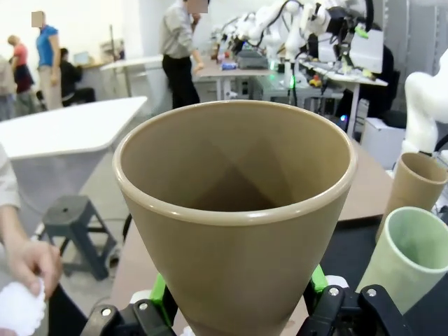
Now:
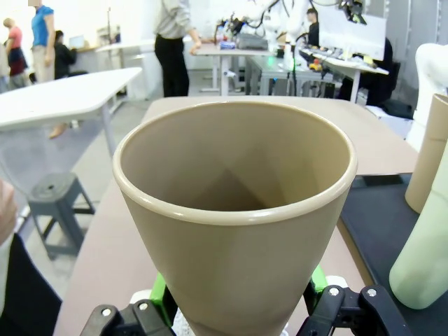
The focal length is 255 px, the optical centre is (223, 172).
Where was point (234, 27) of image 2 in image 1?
[235, 46]
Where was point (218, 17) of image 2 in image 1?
[219, 30]
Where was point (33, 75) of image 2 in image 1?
[40, 93]
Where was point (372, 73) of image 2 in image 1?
[371, 86]
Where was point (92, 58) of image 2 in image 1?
[97, 74]
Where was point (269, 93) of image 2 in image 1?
hidden
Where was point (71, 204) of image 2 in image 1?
[85, 224]
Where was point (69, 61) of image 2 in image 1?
[75, 78]
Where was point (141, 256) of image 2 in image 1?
hidden
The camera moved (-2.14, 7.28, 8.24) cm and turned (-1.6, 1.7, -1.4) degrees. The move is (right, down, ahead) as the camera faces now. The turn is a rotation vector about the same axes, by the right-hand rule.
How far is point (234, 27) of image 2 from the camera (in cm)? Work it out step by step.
In image 1: (235, 46)
Lens distortion: too large to triangulate
Depth by eye ≈ 183.1 cm
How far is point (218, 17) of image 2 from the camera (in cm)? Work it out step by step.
In image 1: (219, 30)
Lens distortion: too large to triangulate
Depth by eye ≈ 398.0 cm
